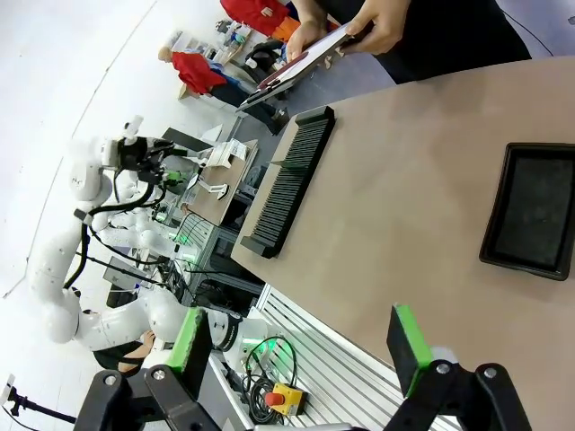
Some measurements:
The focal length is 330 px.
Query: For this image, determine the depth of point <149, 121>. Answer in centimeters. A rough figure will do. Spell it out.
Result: Four hundred sixty-seven centimetres.
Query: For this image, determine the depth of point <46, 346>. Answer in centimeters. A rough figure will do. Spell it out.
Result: Three hundred twenty-six centimetres.
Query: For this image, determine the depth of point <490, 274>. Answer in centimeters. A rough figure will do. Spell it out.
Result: Thirty-nine centimetres.
